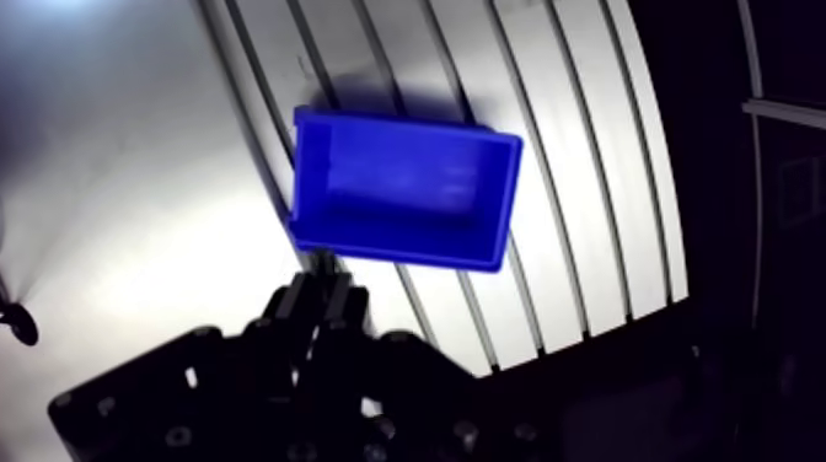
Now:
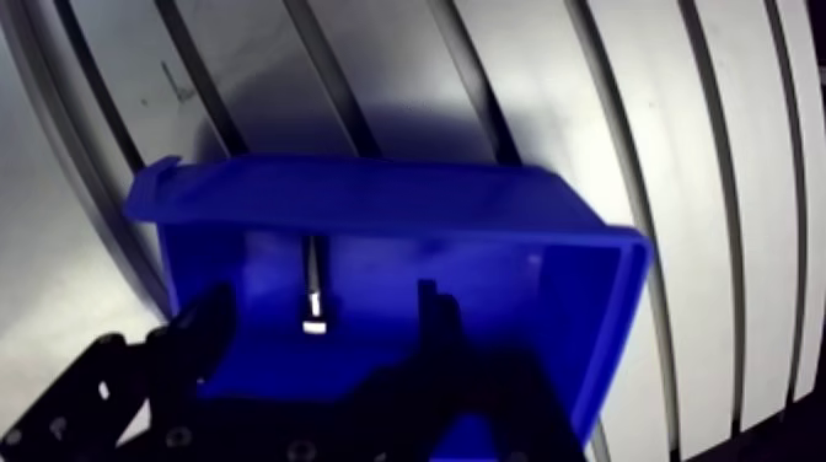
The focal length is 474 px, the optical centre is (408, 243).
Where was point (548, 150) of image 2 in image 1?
[490, 118]
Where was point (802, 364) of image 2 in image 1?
[672, 274]
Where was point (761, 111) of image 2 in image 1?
[611, 101]
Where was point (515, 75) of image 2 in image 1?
[473, 79]
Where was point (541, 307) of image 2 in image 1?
[484, 195]
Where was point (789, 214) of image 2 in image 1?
[638, 162]
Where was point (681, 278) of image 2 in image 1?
[567, 193]
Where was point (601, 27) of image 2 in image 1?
[517, 58]
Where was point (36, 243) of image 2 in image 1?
[190, 151]
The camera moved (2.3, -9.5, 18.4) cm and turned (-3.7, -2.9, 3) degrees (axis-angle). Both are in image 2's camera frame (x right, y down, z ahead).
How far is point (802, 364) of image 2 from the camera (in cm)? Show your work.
In image 1: (672, 274)
Lens distortion: too large to triangulate
Estimated depth ≈ 22.9 cm
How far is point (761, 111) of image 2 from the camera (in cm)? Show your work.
In image 1: (611, 101)
Lens distortion: too large to triangulate
Estimated depth ≈ 16.8 cm
